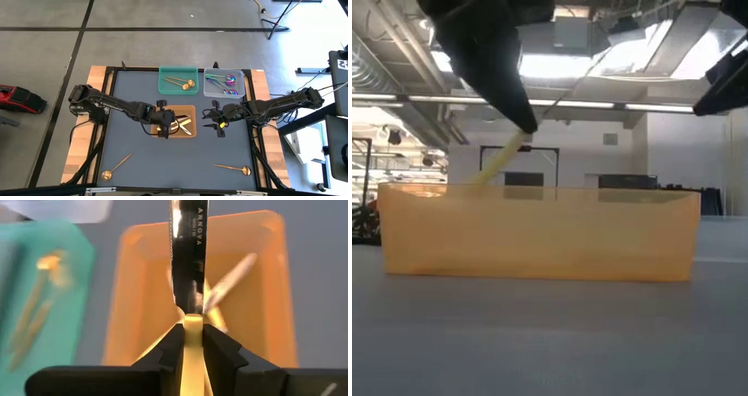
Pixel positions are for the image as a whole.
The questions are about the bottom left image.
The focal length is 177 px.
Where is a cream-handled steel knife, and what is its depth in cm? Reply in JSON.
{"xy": [187, 281], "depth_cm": 9.5}
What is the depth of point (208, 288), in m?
0.245
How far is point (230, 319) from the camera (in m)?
0.230
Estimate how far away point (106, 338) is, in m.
0.271
